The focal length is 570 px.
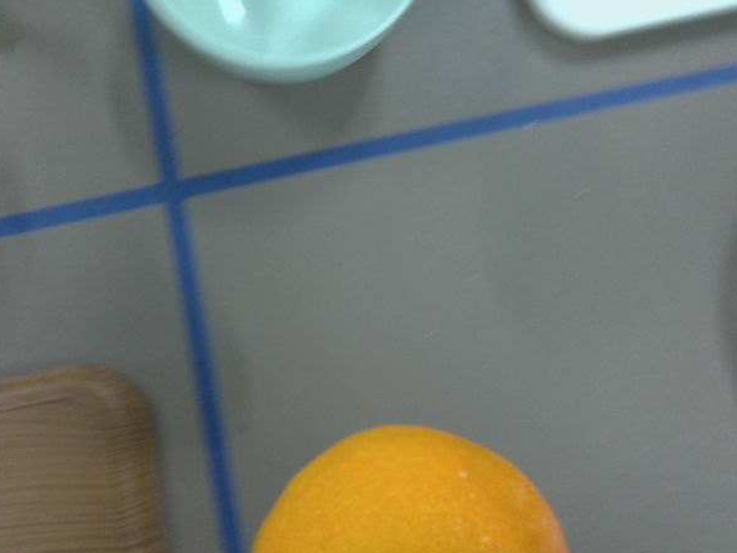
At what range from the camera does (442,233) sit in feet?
1.029

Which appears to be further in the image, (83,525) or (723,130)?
(723,130)

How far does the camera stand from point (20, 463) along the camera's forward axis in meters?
0.285

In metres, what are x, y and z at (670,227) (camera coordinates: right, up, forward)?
(0.169, 0.027, 0.323)

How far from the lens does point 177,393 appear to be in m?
0.297

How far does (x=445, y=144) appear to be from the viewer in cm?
31.7

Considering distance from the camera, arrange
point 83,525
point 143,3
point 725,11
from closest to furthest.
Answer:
point 83,525, point 143,3, point 725,11

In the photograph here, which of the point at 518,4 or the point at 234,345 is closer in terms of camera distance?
the point at 234,345

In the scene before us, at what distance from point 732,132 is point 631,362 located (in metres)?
0.145

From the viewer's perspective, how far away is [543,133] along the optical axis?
32.1 cm

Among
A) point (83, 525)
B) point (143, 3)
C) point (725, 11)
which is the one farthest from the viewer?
point (725, 11)

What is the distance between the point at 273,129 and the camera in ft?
1.020

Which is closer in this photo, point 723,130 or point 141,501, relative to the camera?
point 141,501

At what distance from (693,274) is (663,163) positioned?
0.065m

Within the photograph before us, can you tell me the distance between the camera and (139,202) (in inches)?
11.94

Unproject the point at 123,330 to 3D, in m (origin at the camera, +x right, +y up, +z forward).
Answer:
(-0.127, -0.028, 0.298)

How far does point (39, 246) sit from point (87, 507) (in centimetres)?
13.6

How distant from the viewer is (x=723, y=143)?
328 millimetres

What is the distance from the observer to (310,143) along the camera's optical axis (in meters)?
0.313

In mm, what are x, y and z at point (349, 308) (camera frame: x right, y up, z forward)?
(-10, -17, 308)

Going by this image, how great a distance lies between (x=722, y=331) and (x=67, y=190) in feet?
1.200

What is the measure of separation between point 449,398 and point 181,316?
148mm

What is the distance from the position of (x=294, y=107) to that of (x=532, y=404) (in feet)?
0.678
